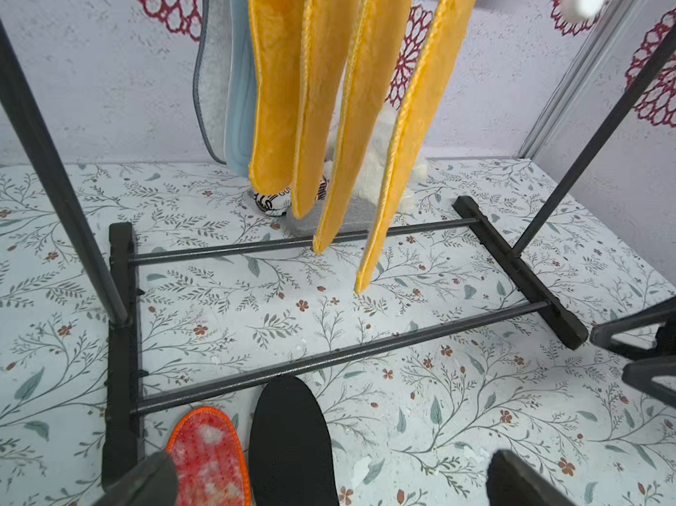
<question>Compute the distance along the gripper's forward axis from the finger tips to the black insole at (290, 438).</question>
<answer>153 mm in the pointing direction.</answer>
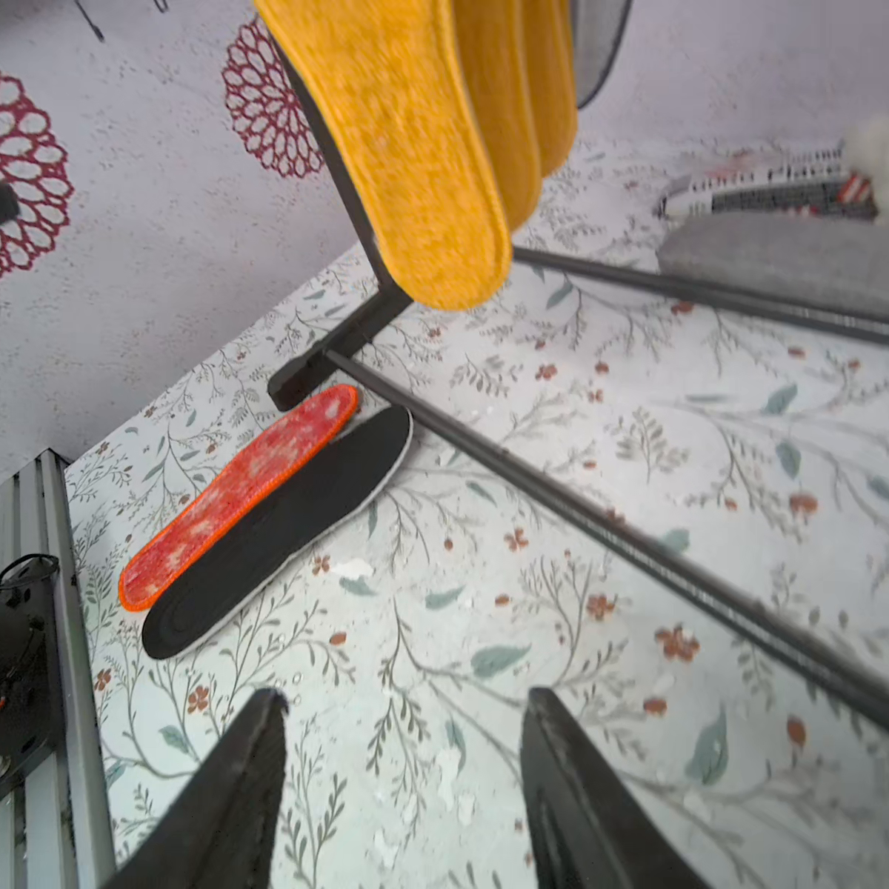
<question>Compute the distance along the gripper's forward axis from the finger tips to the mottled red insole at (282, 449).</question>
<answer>312 mm in the pointing direction.</answer>
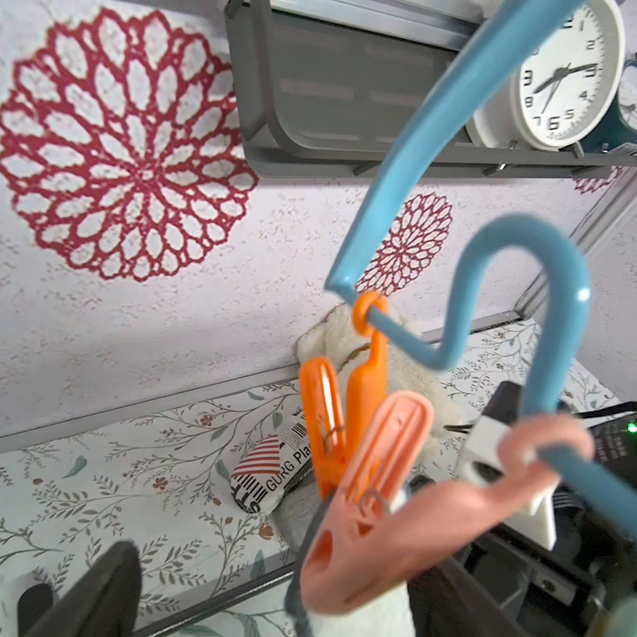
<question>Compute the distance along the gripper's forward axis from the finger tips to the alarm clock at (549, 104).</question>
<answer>306 mm in the pointing direction.</answer>
